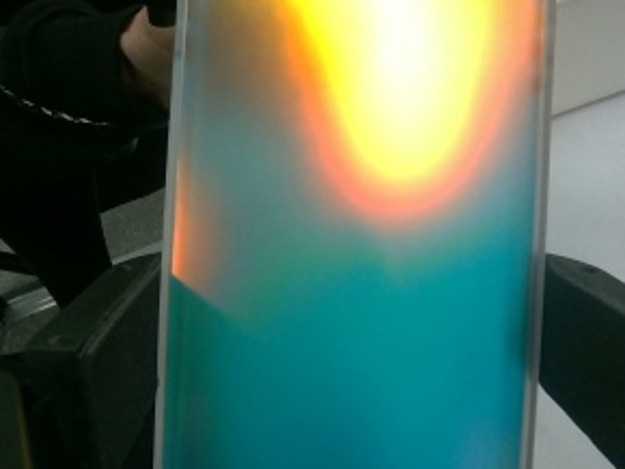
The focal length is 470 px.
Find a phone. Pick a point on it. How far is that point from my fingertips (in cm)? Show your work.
Where the fingertips would meet: pixel (340, 285), depth ≈ 11.2 cm
Phone: pixel (356, 201), depth ≈ 7.8 cm
Forward = object depth - fingertip depth = 7.8 - 11.2 = -3.4 cm
Right of the fingertips ≈ 0.0 cm
Down from the fingertips ≈ -1.6 cm
Straight-line distance = sqrt(forward^2 + right^2 + down^2) = sqrt((-3.4)^2 + 0.0^2 + (-1.6)^2) = 3.8 cm
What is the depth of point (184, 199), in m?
0.08
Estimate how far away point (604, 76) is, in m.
0.34
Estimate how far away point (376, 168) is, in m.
0.08
